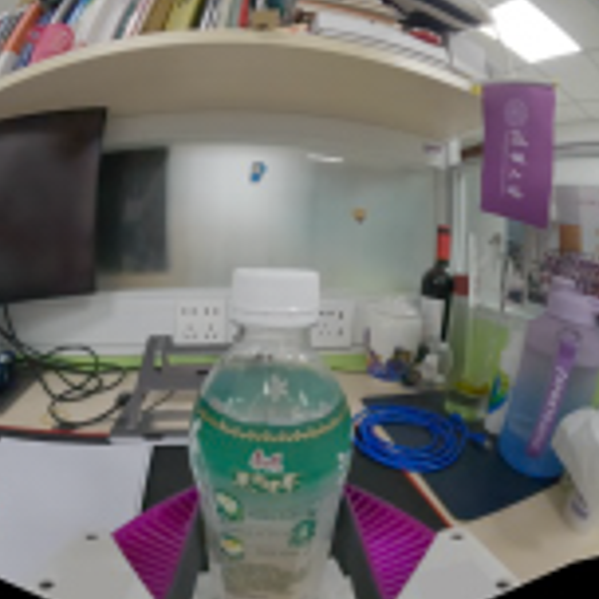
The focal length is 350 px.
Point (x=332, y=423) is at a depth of 10.4cm.
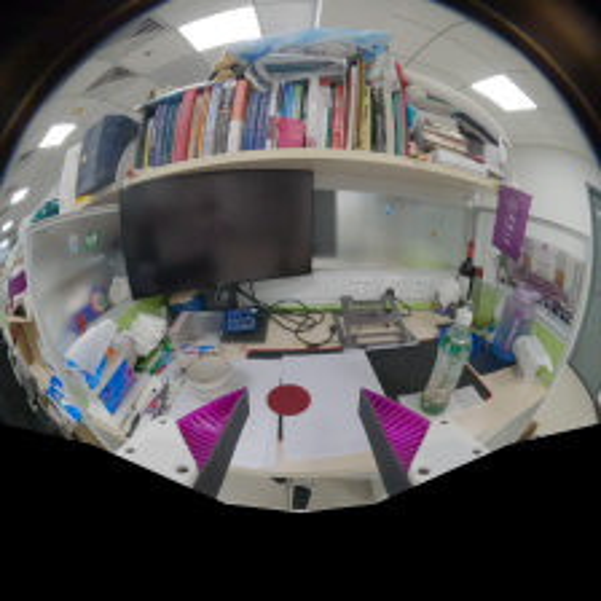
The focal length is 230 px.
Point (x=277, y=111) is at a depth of 45.1cm.
